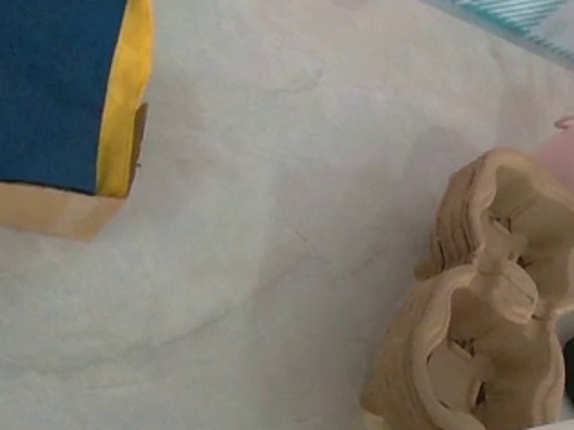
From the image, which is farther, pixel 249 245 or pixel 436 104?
pixel 436 104

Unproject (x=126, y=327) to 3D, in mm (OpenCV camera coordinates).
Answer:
(-82, 59, 385)

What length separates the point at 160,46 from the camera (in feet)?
1.524

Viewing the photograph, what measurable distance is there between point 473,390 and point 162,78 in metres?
0.273

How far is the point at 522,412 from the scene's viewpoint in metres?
0.403

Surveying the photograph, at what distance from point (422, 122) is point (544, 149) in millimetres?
99

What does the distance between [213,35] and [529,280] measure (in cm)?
26.4

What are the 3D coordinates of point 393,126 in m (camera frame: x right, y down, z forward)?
(0.083, -0.069, 0.551)

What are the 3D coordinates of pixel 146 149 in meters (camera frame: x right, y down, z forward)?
(-0.081, -0.038, 0.431)

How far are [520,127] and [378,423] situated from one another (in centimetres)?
33.1

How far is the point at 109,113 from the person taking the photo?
0.390m

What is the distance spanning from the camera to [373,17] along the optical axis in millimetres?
587

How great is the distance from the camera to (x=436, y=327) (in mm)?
385

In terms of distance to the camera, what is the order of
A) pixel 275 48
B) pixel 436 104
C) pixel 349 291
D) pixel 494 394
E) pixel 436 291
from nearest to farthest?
pixel 436 291 → pixel 494 394 → pixel 349 291 → pixel 275 48 → pixel 436 104

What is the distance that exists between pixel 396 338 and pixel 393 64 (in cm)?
26.9

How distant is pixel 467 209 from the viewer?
0.437 meters

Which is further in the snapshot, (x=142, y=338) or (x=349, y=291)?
(x=349, y=291)

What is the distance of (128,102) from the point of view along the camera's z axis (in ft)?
1.300

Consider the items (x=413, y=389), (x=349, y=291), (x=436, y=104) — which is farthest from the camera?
(x=436, y=104)

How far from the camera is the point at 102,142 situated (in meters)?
0.379

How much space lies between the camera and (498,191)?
484 mm

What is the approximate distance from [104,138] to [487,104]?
37.4 cm

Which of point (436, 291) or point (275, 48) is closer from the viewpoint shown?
point (436, 291)
